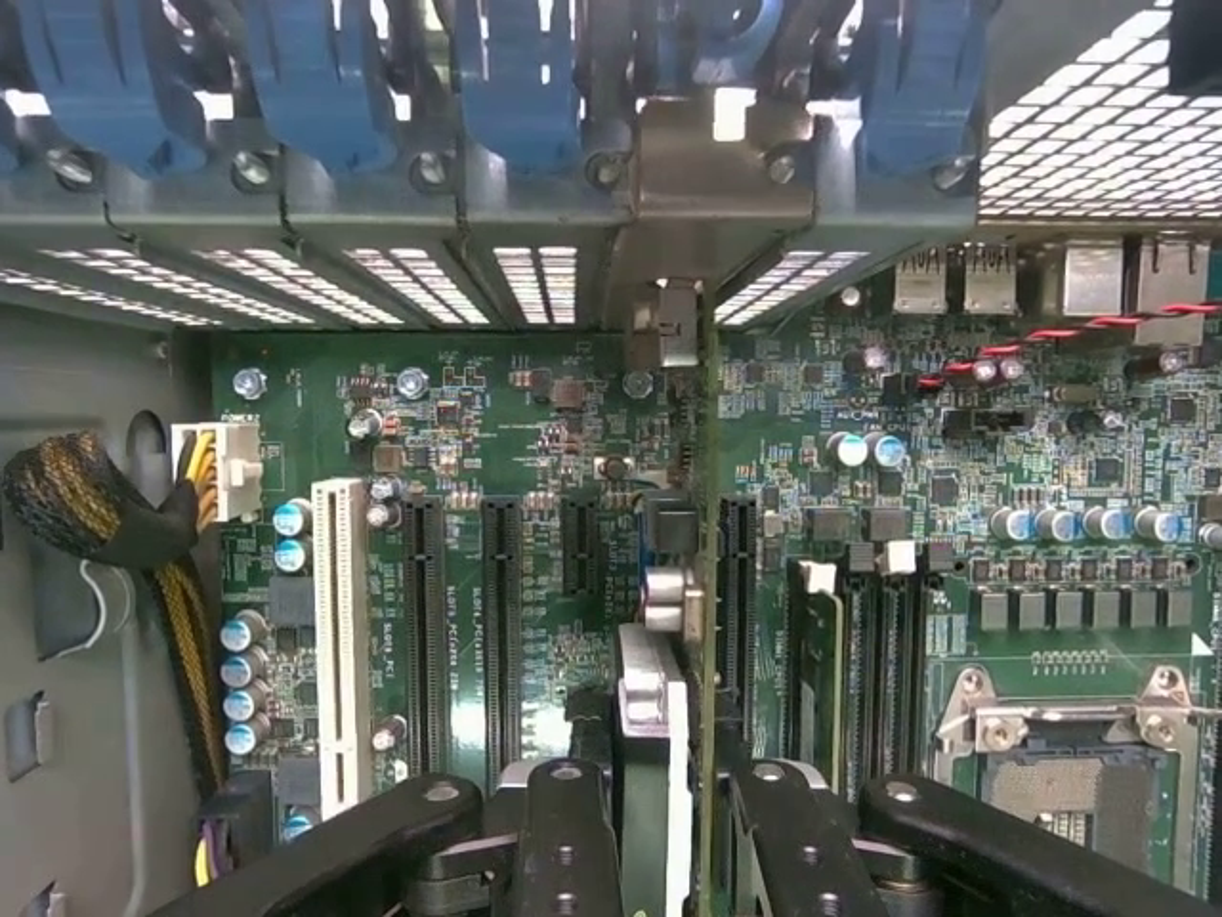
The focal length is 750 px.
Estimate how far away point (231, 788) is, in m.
0.19
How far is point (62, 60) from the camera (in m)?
0.07
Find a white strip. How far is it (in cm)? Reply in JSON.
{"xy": [340, 610], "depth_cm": 18.7}
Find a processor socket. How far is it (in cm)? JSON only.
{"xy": [1051, 765], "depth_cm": 20.7}
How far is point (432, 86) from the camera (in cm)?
8.4
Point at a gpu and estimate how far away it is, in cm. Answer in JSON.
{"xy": [652, 698], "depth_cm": 12.4}
